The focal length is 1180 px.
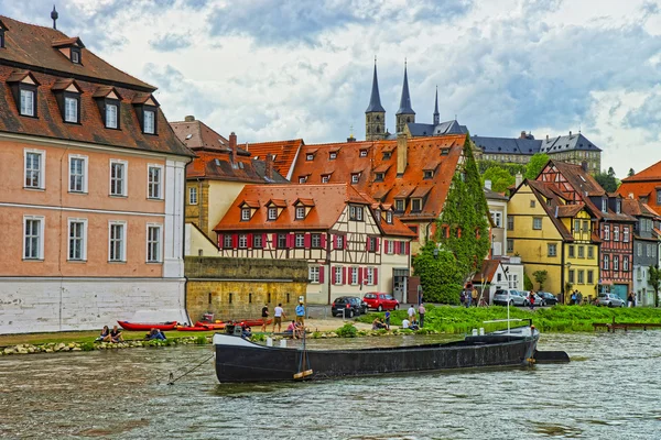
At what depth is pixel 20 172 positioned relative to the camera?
166 feet

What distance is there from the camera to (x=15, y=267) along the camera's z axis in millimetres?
50188

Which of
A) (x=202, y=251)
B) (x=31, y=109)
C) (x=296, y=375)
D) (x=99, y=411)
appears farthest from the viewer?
(x=202, y=251)

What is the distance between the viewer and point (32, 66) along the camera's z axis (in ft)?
169

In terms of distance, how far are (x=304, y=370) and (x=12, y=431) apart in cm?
1206

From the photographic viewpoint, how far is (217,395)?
35.8 metres

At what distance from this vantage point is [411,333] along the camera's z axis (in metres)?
63.5

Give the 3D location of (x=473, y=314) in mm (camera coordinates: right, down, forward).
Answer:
(8927, 5894, 73875)

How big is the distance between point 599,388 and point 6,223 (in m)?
25.7

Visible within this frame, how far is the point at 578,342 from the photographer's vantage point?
62.1m

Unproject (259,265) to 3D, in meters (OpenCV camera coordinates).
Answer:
(-3.73, 2.40, 61.97)

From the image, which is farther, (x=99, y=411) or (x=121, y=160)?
(x=121, y=160)

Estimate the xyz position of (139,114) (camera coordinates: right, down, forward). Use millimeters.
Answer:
(-9107, -5013, 56250)

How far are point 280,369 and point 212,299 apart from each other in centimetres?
2133

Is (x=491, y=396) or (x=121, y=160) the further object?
(x=121, y=160)

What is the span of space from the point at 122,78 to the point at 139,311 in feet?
36.7

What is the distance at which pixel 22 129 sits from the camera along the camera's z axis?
50.0 m

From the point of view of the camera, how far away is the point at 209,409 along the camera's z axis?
32875 millimetres

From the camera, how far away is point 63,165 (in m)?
52.1

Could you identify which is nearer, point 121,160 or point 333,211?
point 121,160

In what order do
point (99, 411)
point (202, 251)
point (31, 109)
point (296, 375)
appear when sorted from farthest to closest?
point (202, 251)
point (31, 109)
point (296, 375)
point (99, 411)

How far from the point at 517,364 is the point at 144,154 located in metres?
20.3

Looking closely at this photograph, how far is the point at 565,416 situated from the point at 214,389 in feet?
35.8
